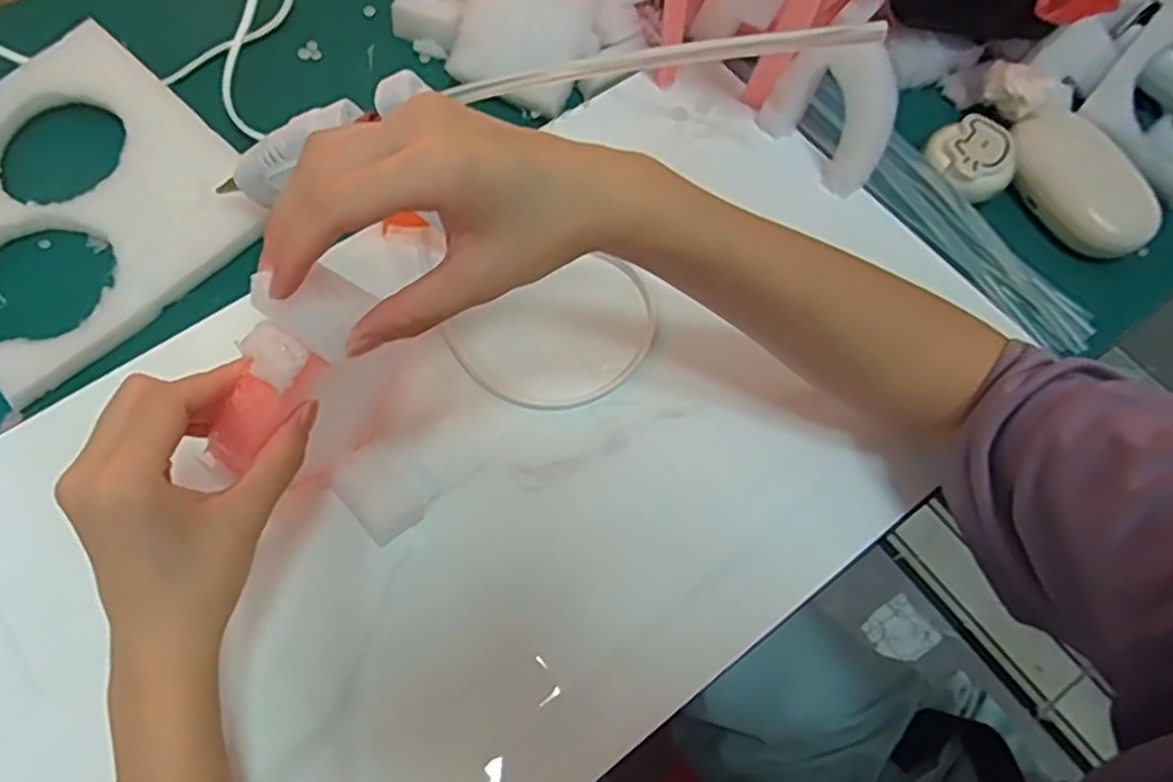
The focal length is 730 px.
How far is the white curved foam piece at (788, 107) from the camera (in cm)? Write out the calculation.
Edge pixels: (883, 44), (839, 195)
Actual size ≈ 8.9 cm
Apparent size = √((883 − 839)² + (195 − 44)²) = 157 px
Depth = focal length × actual size ÷ apparent size = 730 × 8.9 ÷ 157 = 41.4 cm
